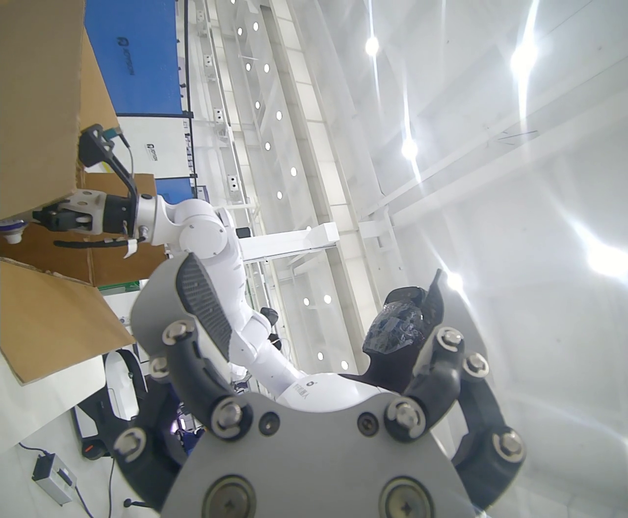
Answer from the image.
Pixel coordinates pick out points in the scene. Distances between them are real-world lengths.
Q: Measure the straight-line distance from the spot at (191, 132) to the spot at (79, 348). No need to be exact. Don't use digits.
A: One hundred thirty-eight inches.
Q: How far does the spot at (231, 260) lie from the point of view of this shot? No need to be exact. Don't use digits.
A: Seventeen inches.
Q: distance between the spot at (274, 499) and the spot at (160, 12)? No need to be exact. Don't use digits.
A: One hundred twelve inches.
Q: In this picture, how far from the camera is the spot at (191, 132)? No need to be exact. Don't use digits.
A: One hundred fifteen inches.
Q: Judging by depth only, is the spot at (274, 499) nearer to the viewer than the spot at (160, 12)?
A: Yep.
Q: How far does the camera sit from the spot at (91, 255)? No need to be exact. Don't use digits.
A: Sixteen inches.
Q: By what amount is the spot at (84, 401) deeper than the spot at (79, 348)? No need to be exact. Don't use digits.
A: Forty-three inches.
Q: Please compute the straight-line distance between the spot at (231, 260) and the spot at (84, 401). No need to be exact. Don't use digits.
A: Seventy-one inches.
